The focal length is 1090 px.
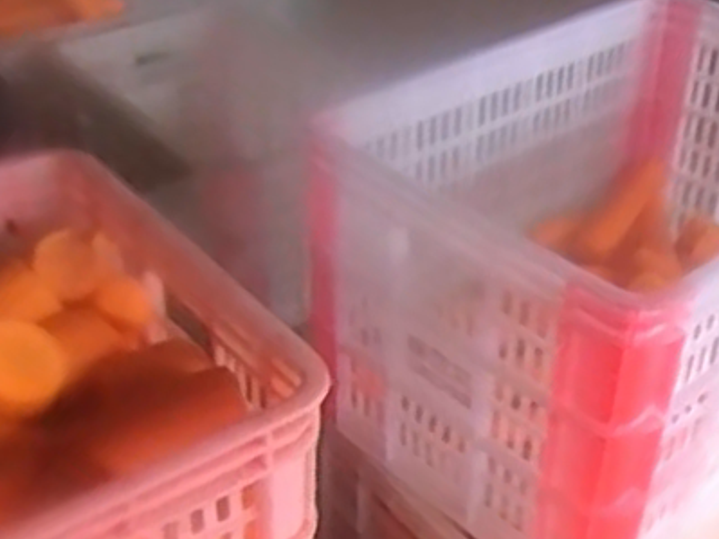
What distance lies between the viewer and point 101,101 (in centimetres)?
163.5

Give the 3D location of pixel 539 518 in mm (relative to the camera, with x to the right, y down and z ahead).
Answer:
(132, 181, 790)

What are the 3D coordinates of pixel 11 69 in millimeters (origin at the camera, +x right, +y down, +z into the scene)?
(-487, -280, 1549)

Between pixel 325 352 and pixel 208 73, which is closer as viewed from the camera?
pixel 325 352

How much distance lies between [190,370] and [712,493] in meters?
0.462

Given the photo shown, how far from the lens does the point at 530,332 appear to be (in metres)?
0.731

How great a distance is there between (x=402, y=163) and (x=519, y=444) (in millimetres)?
275

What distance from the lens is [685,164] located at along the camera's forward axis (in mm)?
1111

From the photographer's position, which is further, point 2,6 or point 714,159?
point 2,6

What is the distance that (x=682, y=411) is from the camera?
0.759 metres

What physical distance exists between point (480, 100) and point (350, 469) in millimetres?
352

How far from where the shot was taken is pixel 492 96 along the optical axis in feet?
3.182

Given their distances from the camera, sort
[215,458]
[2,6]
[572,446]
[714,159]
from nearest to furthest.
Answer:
[215,458] → [572,446] → [714,159] → [2,6]

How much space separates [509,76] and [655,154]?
0.740 feet

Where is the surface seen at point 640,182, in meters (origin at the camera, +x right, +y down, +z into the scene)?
(0.288, -0.088, 1.111)

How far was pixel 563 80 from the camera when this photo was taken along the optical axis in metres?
1.022

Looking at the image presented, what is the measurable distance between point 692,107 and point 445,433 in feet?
1.530

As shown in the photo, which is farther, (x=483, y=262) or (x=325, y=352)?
(x=325, y=352)

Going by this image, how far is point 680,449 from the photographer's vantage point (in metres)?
0.785

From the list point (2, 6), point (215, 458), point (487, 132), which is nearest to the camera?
point (215, 458)

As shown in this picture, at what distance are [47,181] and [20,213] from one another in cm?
2.9

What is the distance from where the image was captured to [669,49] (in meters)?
1.077

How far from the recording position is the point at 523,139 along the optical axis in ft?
3.385
